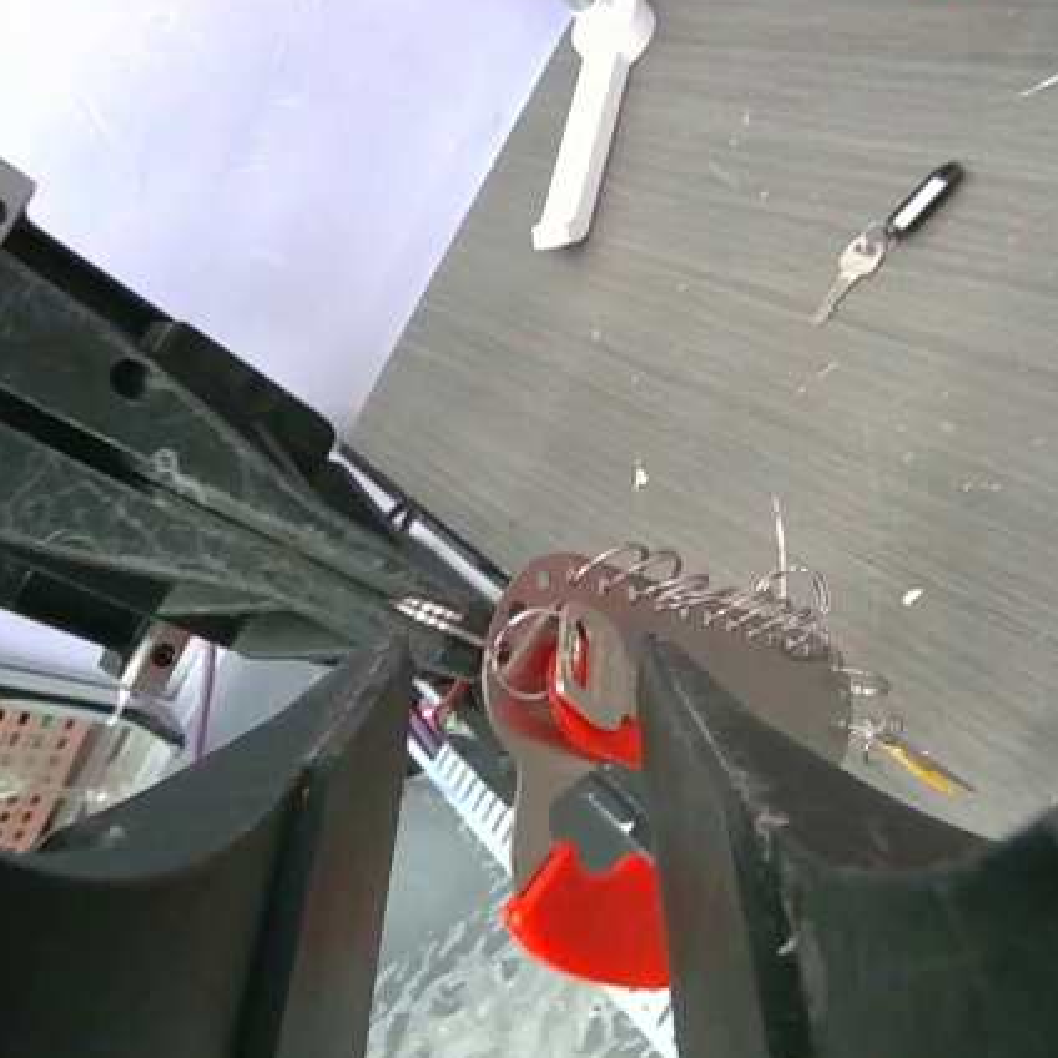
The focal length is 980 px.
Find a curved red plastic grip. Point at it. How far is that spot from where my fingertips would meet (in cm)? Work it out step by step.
Where the fingertips would meet: pixel (521, 660), depth ≈ 14.9 cm
Curved red plastic grip: pixel (590, 924), depth ≈ 19.3 cm
Ahead = object depth - fingertip depth = 19.3 - 14.9 = 4.4 cm
Right of the fingertips ≈ 1.3 cm
Down from the fingertips ≈ 5.7 cm
Total distance = √(ahead² + right² + down²) = √(4.4² + 1.3² + 5.7²) = 7.3 cm
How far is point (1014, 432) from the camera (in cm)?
44.7
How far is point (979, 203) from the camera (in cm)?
49.3
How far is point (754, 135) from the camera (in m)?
0.614
